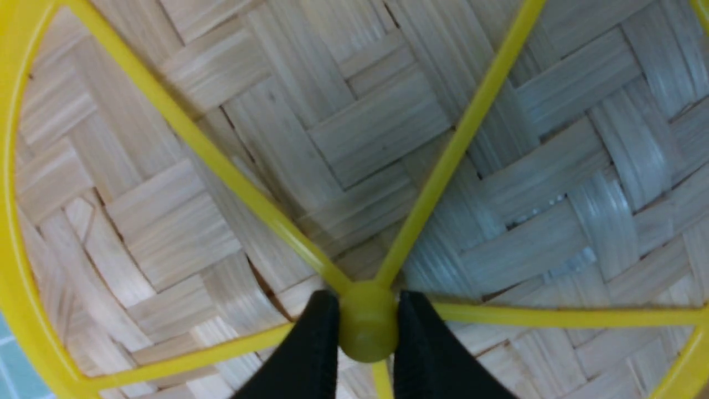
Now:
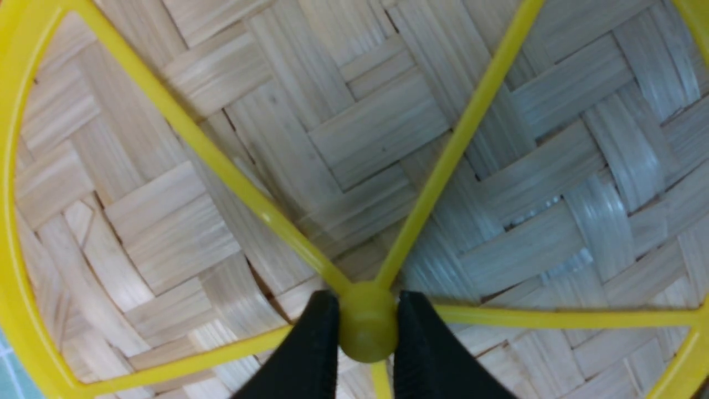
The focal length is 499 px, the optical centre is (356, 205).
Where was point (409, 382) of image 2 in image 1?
on the gripper
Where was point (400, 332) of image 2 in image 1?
on the gripper
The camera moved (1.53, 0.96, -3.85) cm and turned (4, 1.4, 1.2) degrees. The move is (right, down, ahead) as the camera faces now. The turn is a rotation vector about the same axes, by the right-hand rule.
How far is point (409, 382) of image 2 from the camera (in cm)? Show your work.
Match in image 1: it moves with the camera, so can't triangulate
Depth ≈ 9.7 cm
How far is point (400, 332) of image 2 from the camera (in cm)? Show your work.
Match in image 1: it moves with the camera, so can't triangulate
Depth ≈ 10.4 cm
